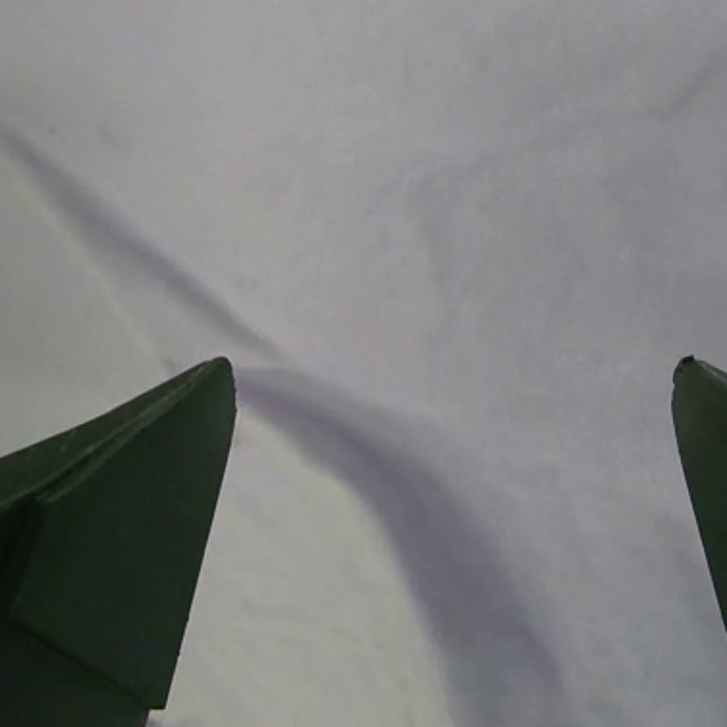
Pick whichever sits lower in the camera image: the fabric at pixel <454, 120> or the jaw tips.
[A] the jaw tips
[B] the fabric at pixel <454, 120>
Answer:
A
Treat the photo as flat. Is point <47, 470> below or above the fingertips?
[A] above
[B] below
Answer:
B
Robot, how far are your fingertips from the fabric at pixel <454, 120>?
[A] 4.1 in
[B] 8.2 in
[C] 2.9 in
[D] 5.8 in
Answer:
D
